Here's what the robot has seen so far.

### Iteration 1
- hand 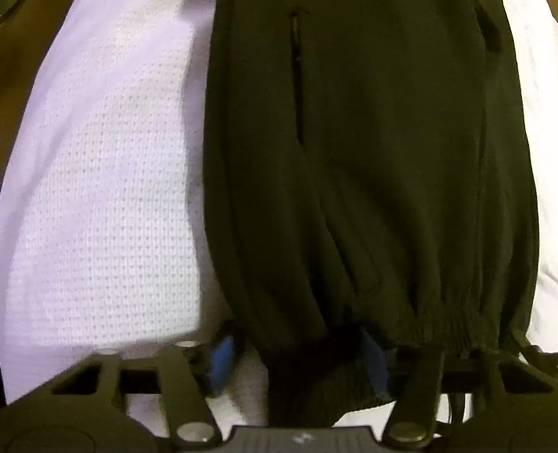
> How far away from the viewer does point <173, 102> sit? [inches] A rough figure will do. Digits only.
5
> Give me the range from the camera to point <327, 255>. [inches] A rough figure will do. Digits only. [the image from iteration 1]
6

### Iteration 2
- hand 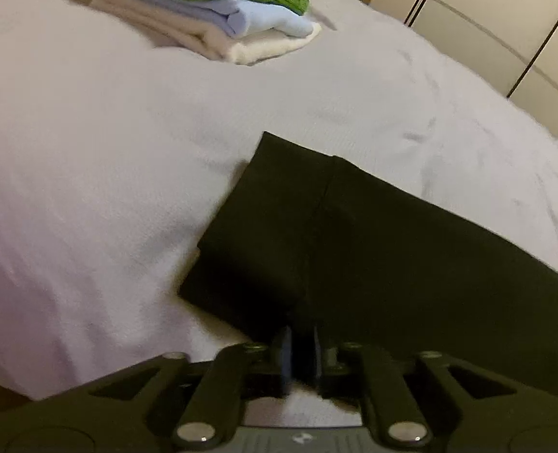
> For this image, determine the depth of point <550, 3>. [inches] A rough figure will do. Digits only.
57
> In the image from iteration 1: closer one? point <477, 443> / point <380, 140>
point <477, 443>
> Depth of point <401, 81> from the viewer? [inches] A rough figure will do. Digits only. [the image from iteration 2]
24

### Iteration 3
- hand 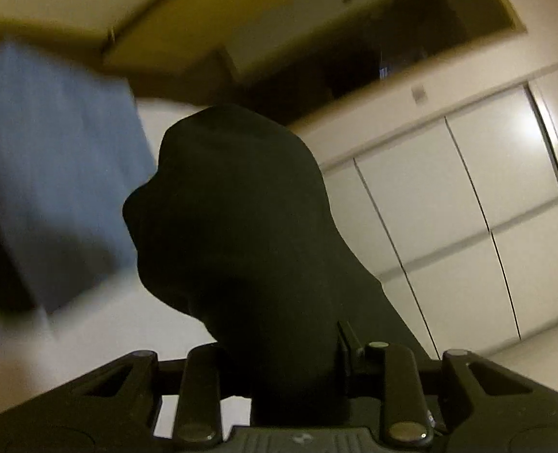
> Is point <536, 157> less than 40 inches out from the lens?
nope
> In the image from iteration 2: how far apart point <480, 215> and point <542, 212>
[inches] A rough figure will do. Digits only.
10
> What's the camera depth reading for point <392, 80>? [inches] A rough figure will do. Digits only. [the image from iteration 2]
23
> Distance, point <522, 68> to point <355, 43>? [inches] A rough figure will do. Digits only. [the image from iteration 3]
65
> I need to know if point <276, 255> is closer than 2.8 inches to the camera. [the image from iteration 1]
nope
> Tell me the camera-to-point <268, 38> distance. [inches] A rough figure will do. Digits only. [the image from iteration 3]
126
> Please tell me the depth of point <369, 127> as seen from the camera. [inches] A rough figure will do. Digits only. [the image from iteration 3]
87
